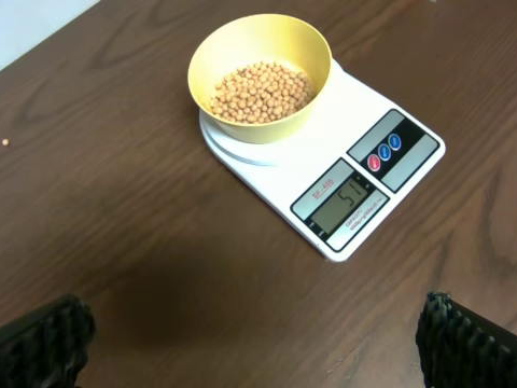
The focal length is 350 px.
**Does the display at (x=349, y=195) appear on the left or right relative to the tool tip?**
Right.

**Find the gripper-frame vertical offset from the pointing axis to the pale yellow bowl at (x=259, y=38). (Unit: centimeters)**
Up by 6.0 cm.

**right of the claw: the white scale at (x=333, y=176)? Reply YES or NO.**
YES.

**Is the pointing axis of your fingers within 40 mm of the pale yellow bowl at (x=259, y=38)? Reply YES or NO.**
NO.

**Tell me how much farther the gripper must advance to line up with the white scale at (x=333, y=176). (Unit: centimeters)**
Approximately 20.9 cm.

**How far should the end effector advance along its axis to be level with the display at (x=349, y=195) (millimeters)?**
Approximately 196 mm.

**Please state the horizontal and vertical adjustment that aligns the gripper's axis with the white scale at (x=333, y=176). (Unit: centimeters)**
Right by 6.6 cm and down by 4.7 cm.

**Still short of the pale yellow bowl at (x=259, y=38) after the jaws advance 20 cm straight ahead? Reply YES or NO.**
YES.

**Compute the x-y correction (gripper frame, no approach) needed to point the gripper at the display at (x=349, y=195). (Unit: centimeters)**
Right by 7.8 cm and down by 5.9 cm.

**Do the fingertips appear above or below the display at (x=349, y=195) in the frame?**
Below.

